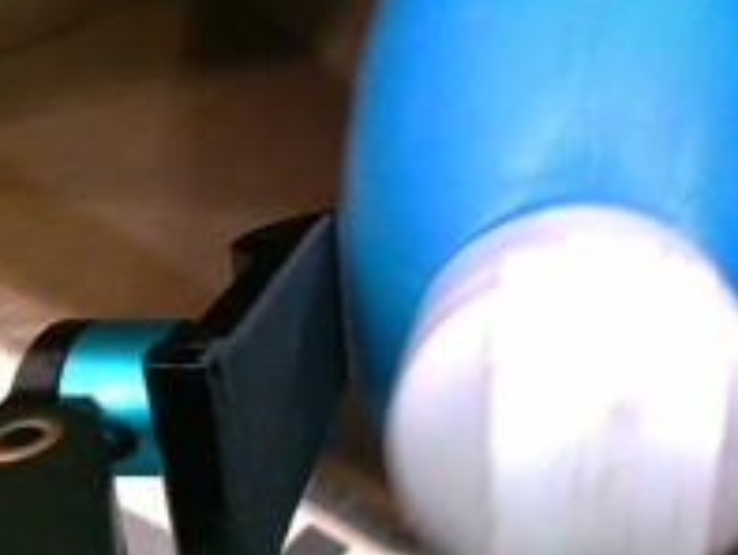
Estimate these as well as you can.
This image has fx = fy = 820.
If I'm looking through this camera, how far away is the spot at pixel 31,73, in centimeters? ~16 centimeters
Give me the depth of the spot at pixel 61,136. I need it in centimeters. ~15 centimeters
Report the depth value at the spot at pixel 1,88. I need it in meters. ~0.15 meters
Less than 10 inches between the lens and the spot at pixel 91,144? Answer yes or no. yes
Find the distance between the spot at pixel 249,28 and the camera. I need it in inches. ~9 inches
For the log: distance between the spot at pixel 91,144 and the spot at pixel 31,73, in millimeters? ~21 millimeters
